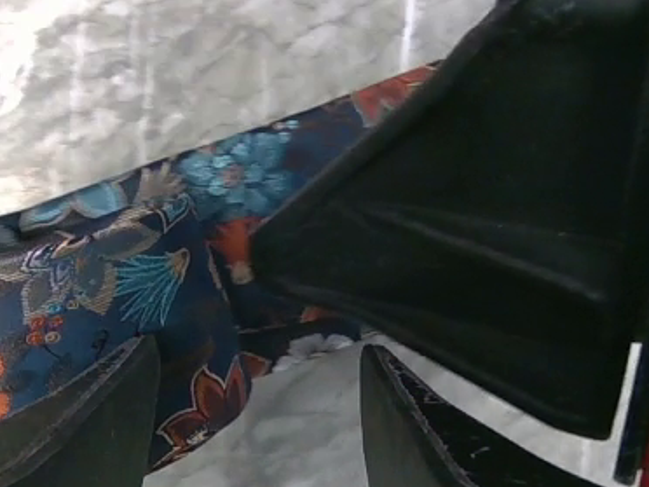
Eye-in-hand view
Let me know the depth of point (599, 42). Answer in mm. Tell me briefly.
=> The z-distance from the camera to point (599, 42) is 92 mm.
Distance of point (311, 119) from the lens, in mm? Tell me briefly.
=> Measured from the camera, point (311, 119) is 198 mm away.
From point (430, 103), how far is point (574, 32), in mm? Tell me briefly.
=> The estimated distance from point (574, 32) to point (430, 103) is 25 mm.
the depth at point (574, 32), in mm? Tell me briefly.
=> The photo places point (574, 32) at a depth of 92 mm.
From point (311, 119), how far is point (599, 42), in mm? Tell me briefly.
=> The Euclidean distance from point (311, 119) to point (599, 42) measures 113 mm.
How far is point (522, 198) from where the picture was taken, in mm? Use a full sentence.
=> In this image, the depth of point (522, 198) is roughly 111 mm.
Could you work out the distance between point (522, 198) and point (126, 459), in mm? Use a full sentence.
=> Point (126, 459) lies at a distance from point (522, 198) of about 82 mm.
